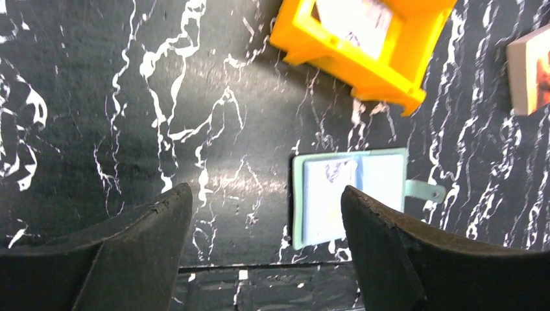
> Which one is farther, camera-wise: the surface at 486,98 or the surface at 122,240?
the surface at 486,98
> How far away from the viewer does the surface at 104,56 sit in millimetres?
approx. 224 mm
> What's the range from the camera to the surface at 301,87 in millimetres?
approx. 290 mm
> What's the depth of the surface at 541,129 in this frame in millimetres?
approx. 451 mm
